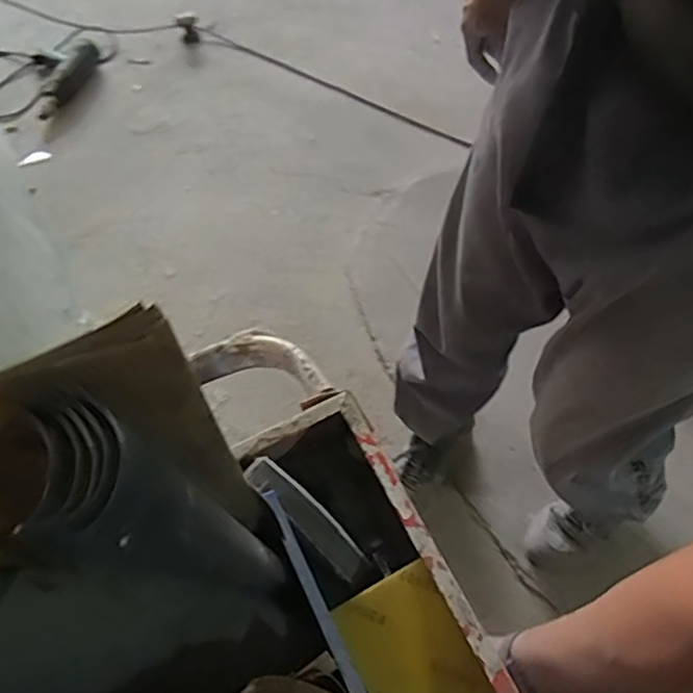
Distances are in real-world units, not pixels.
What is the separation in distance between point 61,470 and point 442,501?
3.137 ft

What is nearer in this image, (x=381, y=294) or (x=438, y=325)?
(x=438, y=325)

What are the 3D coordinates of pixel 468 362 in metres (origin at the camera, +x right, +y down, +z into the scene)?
(0.155, 0.020, 0.787)

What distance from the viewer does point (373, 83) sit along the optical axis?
161.5cm

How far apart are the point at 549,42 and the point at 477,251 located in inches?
8.06

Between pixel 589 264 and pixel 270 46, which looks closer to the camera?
pixel 589 264

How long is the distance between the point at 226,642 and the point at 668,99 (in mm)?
489

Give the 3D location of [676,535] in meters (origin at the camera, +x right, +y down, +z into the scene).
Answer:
(0.474, 0.271, 0.890)

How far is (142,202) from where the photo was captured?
145.6 cm

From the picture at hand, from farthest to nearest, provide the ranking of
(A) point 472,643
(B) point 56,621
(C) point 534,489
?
(C) point 534,489 > (A) point 472,643 > (B) point 56,621

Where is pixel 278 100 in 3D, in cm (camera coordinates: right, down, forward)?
(-17.7, -64.1, 161.7)

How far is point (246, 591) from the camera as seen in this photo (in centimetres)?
27.9

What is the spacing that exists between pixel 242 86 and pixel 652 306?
1.412 metres

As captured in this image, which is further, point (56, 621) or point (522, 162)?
point (522, 162)

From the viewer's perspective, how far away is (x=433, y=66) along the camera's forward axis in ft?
5.291

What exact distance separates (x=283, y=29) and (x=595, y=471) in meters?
1.562

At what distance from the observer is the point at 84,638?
23.2 cm

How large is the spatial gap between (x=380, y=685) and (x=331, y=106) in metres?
1.456

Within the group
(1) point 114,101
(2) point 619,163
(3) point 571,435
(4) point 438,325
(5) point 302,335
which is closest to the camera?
(2) point 619,163

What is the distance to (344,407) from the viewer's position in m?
0.412

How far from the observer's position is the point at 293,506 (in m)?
0.376

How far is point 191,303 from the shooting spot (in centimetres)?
129.9

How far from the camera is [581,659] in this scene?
0.395m
